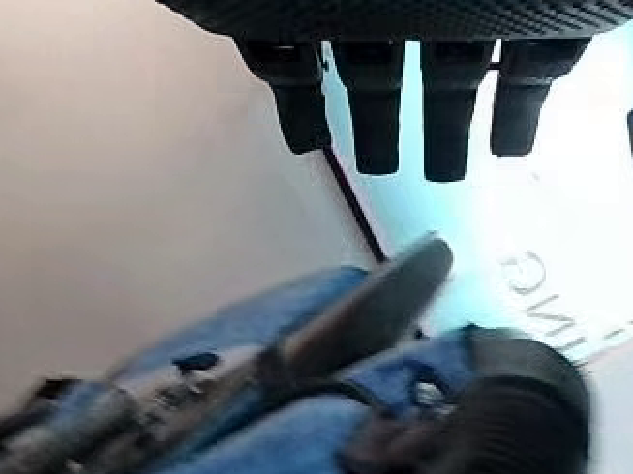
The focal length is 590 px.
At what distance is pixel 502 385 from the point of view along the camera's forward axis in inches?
4.72

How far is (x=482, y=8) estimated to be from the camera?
0.240 feet

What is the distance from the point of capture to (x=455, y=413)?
0.387 ft

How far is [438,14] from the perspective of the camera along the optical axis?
0.244 feet

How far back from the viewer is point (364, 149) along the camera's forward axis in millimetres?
164
